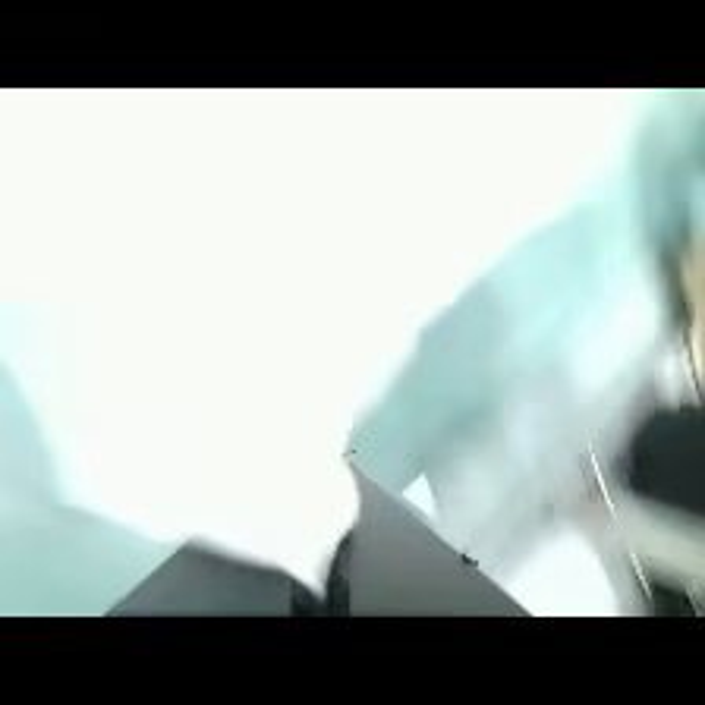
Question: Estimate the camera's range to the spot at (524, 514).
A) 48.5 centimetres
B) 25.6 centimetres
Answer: A) 48.5 centimetres

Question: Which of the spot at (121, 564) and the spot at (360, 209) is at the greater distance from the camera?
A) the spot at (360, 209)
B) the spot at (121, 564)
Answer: A) the spot at (360, 209)

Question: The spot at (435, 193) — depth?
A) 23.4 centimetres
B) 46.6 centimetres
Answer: B) 46.6 centimetres

